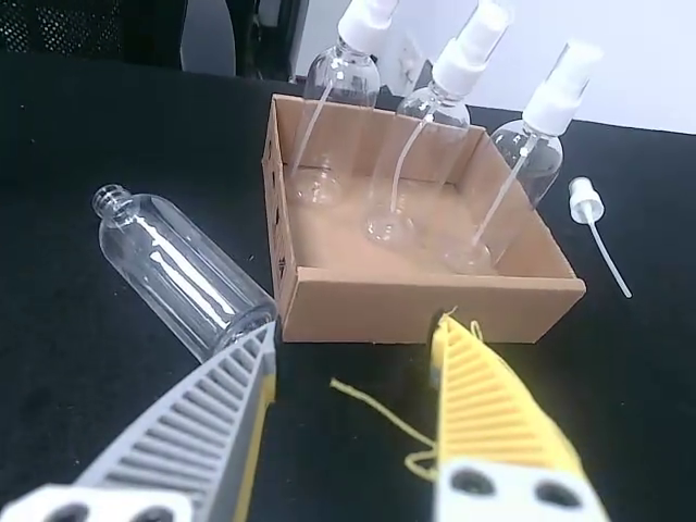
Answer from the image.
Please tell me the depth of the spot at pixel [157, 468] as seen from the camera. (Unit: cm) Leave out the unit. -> 8
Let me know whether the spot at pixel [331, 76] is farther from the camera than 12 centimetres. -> Yes
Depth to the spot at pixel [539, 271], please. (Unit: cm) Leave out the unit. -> 29
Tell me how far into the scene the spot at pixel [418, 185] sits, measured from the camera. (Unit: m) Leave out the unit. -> 0.30
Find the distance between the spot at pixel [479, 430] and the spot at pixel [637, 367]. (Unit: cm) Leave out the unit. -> 27
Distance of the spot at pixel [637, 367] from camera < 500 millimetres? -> Yes
